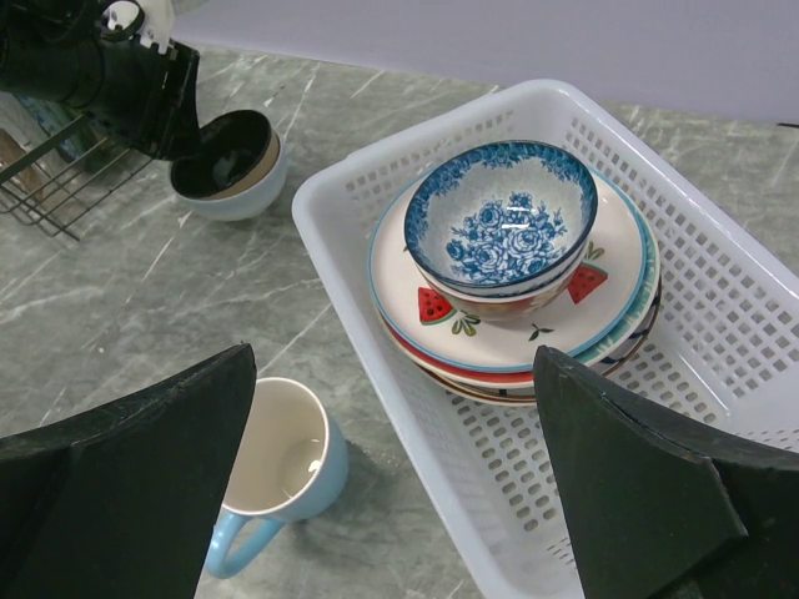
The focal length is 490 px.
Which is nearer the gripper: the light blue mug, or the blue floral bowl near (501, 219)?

Of the light blue mug and the blue floral bowl, the fingers are closer to the blue floral bowl.

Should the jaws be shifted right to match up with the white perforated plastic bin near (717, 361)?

Yes.

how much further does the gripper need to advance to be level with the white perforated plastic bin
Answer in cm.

Only counting the approach direction, the white perforated plastic bin is forward of the fingertip plane by 11.7 centimetres.

